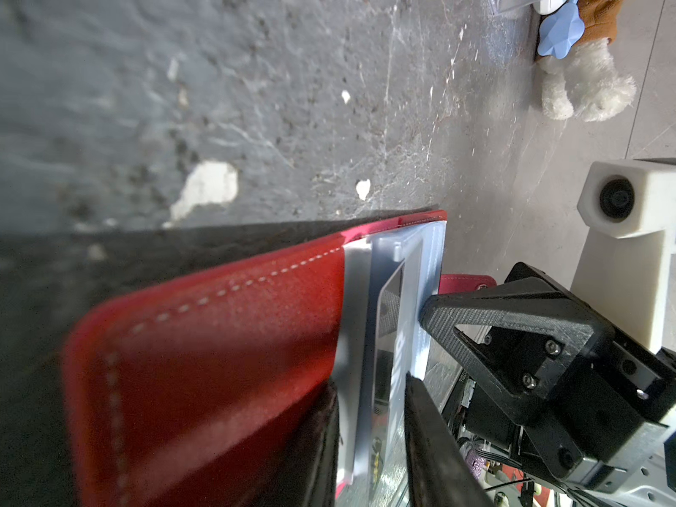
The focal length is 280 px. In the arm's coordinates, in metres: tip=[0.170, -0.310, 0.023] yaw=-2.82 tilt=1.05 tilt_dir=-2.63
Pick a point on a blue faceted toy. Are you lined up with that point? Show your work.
Blue faceted toy: pixel (563, 25)
Spot straight below the gripper: (348, 393)
Gap right in the picture ≈ 0.388 m
Gap up in the picture ≈ 0.205 m
Picture right, in the arm's axes = (cos(yaw), sin(yaw)) = (cos(-2.82), sin(-2.82)) = (-0.949, -0.316)
Picture up, in the arm's axes = (-sin(yaw), cos(yaw)) = (0.316, -0.949)
Move = gap right * picture right + gap up * picture up = 0.388 * (-0.949, -0.316) + 0.205 * (0.316, -0.949) = (-0.303, -0.317) m
Target = tip + move = (0.170, -0.310) + (-0.303, -0.317) = (-0.133, -0.627) m
Length of the move = sqrt((-0.303)^2 + (-0.317)^2) = 0.439 m
Lined up (within 0.02 m)? 0.439 >= 0.02, so no
